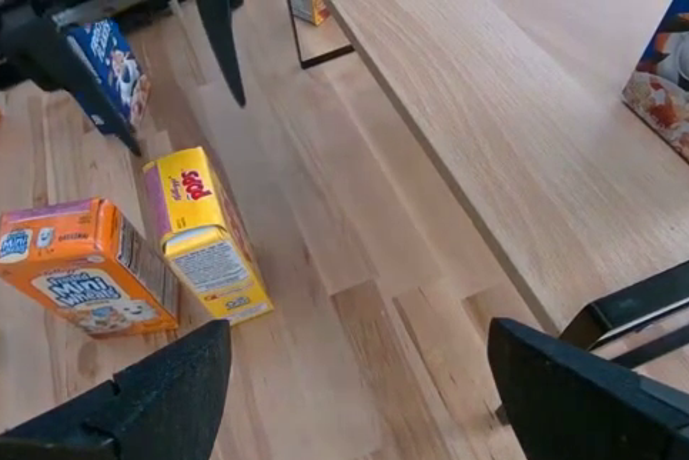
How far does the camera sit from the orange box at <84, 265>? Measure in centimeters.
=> 28.3 centimeters
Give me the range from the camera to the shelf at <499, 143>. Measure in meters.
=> 0.237 meters
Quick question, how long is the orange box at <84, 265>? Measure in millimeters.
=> 132 millimeters
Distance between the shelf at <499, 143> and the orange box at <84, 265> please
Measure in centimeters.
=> 24.9 centimeters
